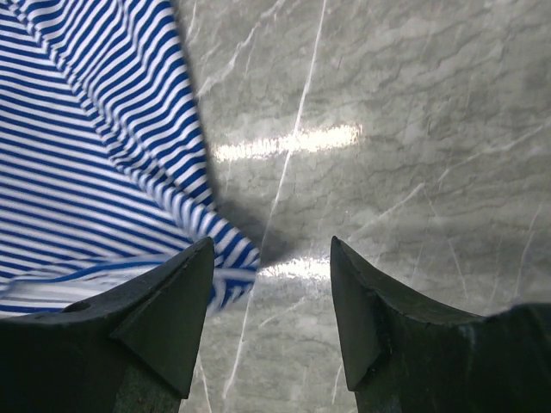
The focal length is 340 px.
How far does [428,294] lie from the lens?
19.6 centimetres

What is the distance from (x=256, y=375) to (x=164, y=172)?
0.169 meters

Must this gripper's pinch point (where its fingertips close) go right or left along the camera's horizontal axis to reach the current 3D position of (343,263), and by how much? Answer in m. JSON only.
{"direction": "right", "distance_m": 0.026}

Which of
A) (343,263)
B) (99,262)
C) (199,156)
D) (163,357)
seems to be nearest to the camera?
(163,357)

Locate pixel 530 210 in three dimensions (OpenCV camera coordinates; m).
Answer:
(0.126, 0.003, 0.170)

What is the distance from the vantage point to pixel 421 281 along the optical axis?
19.6cm

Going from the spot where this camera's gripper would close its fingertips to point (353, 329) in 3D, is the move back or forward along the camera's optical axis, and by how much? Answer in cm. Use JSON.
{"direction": "back", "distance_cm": 5.1}

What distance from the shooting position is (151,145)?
0.850 feet

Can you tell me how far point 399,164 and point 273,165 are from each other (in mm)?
81

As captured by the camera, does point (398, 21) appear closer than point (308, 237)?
Yes

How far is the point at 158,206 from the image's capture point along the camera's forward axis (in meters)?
0.267

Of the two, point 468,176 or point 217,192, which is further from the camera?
point 217,192

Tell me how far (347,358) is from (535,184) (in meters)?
0.136

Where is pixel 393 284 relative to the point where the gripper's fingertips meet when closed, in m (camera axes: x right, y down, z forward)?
(0.036, 0.003, -0.057)

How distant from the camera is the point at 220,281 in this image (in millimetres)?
225

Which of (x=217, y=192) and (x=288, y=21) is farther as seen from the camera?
(x=217, y=192)

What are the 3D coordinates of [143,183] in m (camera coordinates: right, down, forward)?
(-0.106, -0.016, 0.258)

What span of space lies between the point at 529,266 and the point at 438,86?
0.105m

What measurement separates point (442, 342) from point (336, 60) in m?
0.188

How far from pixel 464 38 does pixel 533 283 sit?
0.432ft

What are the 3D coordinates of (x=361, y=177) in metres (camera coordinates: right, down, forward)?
(0.047, -0.016, 0.204)

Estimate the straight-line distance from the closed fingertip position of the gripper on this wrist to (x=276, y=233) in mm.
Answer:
84

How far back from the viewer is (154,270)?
0.106 m

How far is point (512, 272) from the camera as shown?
176mm

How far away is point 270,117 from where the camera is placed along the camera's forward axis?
8.84 inches

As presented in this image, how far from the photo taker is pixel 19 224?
0.331 metres

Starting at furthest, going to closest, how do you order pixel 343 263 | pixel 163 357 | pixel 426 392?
pixel 343 263 > pixel 163 357 > pixel 426 392
